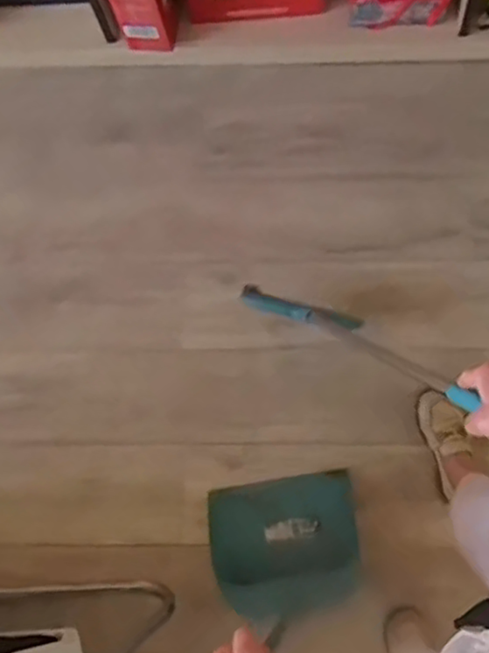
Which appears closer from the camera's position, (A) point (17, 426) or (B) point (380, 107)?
(A) point (17, 426)

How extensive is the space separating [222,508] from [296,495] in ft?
0.49

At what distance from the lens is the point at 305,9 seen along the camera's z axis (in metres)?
1.58

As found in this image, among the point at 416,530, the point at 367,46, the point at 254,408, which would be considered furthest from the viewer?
the point at 367,46

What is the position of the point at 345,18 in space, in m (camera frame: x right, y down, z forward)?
(0.238, -0.708, 1.535)

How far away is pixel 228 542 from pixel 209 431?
0.768 ft

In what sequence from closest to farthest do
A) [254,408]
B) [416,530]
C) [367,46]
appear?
[416,530], [254,408], [367,46]

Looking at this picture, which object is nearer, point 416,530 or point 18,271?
point 416,530

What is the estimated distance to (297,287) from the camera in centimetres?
141.4

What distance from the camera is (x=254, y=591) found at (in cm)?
120.6

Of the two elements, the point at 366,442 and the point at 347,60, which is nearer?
the point at 366,442

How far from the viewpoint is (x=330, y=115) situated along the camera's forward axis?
65.32 inches

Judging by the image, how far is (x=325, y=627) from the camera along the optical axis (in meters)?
1.18

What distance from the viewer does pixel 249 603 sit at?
1.19m

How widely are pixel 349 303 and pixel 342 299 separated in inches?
0.73

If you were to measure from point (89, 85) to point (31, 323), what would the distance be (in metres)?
0.63

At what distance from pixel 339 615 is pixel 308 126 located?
114.4cm

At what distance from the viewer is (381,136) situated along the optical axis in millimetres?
1702

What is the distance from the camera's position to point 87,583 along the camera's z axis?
1282mm

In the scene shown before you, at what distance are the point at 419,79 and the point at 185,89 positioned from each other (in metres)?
0.59

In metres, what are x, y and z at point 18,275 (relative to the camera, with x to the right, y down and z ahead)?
(-0.486, -0.108, 1.478)

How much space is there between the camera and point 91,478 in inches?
54.20

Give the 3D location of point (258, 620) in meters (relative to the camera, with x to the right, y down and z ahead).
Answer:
(0.026, 0.539, 1.178)
